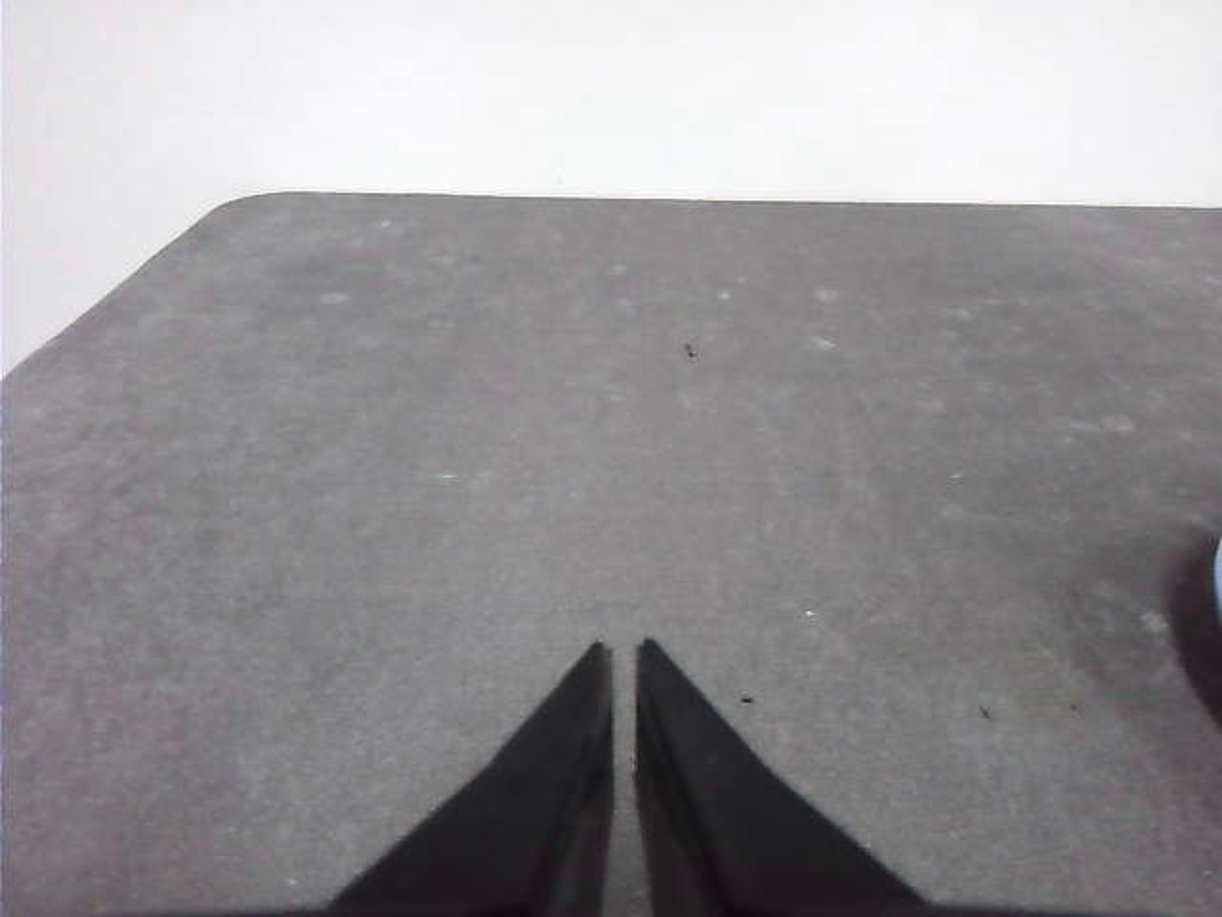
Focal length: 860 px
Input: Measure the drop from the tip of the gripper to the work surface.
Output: 11.8 centimeters
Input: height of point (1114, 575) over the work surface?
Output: 0.0 centimeters
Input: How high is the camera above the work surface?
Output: 21.0 centimeters
